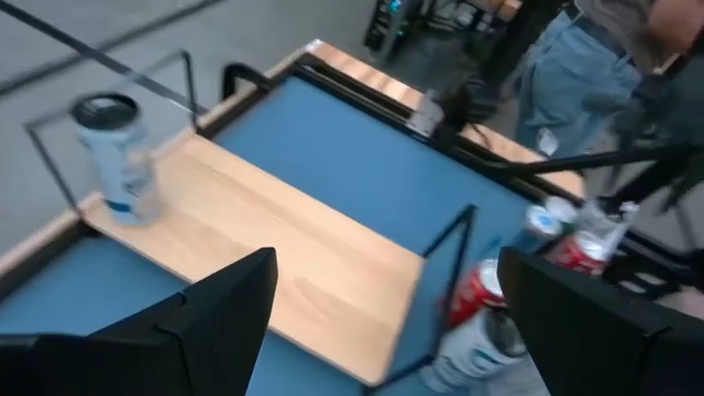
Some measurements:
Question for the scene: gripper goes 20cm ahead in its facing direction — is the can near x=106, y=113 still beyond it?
yes
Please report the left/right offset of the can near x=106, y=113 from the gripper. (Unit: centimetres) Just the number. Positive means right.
-24.4
